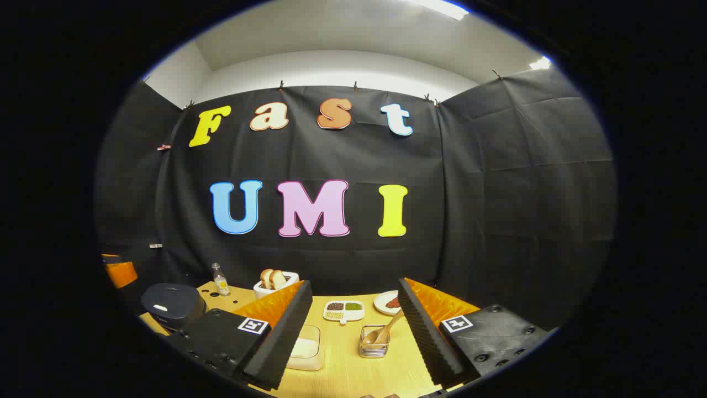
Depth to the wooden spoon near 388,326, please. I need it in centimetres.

33.8 cm.

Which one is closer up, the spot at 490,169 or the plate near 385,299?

The plate near 385,299.

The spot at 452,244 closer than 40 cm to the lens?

No.

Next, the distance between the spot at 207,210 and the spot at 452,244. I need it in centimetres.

145.6 cm.

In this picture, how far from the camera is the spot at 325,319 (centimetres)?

52.6 cm.

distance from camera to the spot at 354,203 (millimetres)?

908 mm.

